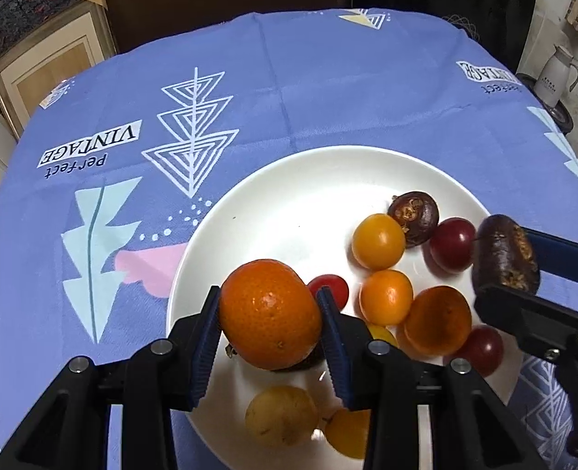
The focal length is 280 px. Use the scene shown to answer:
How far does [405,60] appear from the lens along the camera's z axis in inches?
12.51

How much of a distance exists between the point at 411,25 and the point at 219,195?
466mm

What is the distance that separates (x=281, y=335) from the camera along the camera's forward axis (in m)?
0.09

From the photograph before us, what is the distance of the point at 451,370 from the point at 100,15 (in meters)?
1.14

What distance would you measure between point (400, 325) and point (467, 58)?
43.2cm

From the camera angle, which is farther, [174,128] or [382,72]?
[382,72]

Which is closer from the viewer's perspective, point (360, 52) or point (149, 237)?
point (149, 237)

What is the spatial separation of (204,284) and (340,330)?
116mm

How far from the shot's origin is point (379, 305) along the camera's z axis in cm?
16.0

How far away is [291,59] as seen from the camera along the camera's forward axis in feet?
1.05

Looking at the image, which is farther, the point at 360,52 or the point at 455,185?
the point at 360,52

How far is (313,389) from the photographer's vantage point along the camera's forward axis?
0.17 m

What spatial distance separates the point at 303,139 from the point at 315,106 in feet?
0.17

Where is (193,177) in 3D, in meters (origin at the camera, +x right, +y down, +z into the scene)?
(-0.087, -0.053, 0.246)

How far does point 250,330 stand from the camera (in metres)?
0.09

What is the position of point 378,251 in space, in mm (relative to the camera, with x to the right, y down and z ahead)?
(57, 11, 173)

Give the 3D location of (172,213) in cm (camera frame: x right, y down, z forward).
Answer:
(-10.1, -1.8, 23.0)

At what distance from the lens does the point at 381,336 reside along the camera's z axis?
15.0cm

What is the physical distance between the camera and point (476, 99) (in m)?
0.28

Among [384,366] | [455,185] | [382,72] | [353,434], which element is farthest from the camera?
[382,72]

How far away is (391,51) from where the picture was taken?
0.33 meters

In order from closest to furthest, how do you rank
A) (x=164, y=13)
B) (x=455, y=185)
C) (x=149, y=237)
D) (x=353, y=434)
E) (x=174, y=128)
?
(x=353, y=434)
(x=455, y=185)
(x=149, y=237)
(x=174, y=128)
(x=164, y=13)

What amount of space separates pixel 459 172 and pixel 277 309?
0.24m
